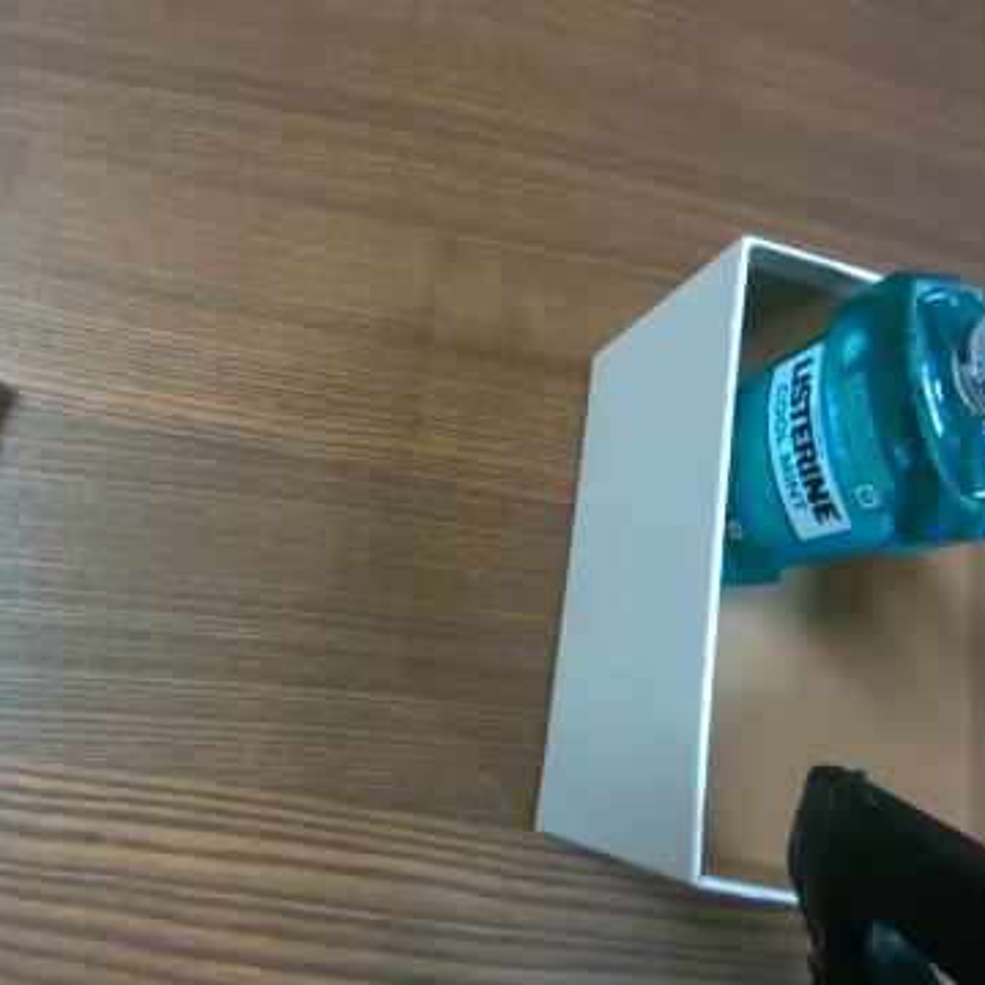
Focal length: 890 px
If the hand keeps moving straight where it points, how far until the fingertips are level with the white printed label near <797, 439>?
0.165 meters
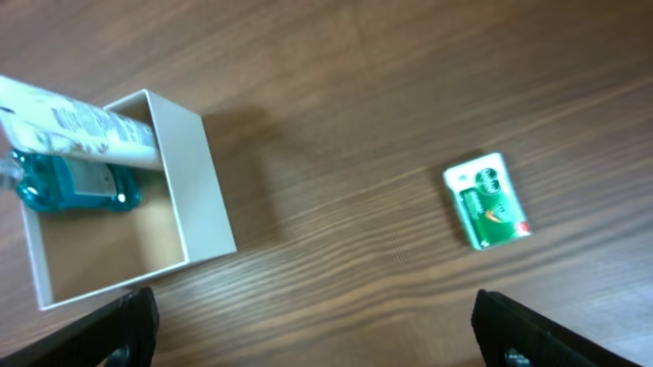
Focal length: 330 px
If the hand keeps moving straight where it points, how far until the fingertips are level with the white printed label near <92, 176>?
0.274 meters
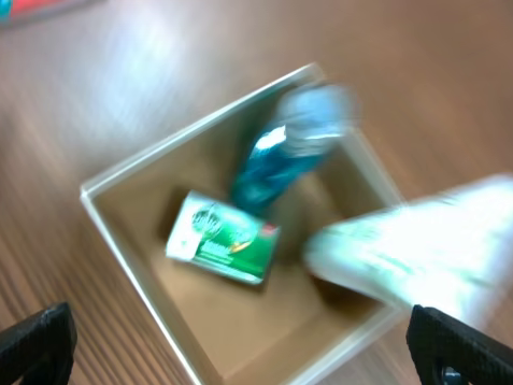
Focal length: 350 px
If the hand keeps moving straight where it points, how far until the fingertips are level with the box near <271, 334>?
0.173 meters
